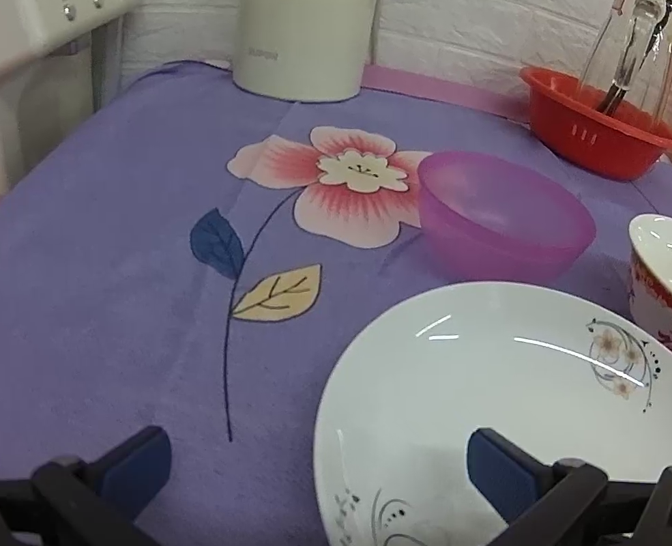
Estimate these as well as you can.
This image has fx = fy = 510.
the spot at [59, 137] to the purple cloth at [95, 294] straight line ... 15.6 inches
the spot at [74, 114] to the spot at [177, 482] straight line ... 20.8 inches
the spot at [421, 108] to the spot at [618, 74] straight line ... 8.1 inches
the spot at [46, 200] to the spot at [103, 258] straight line ... 3.0 inches
the purple cloth at [95, 294] z distance from camera ... 8.4 inches
